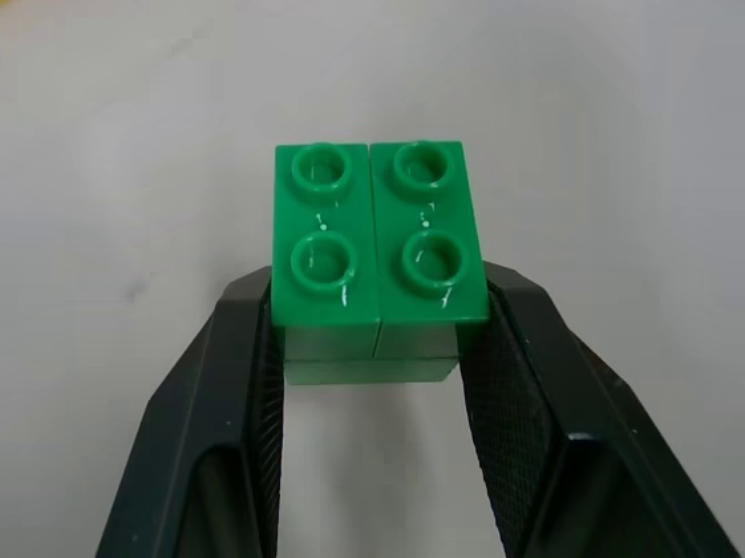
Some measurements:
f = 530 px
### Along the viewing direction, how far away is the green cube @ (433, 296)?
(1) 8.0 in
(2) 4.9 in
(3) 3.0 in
3

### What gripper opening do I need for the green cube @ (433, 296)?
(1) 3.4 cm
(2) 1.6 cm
2

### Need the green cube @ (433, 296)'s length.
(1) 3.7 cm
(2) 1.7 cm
1

